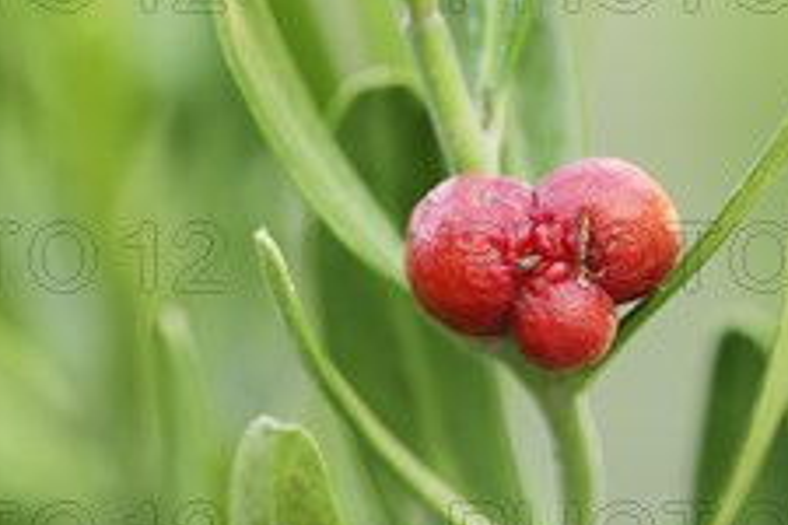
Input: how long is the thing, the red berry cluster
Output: It comes to about 10mm.
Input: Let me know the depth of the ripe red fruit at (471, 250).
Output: Close to 158mm.
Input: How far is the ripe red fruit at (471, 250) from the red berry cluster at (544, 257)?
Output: Approximately 3mm.
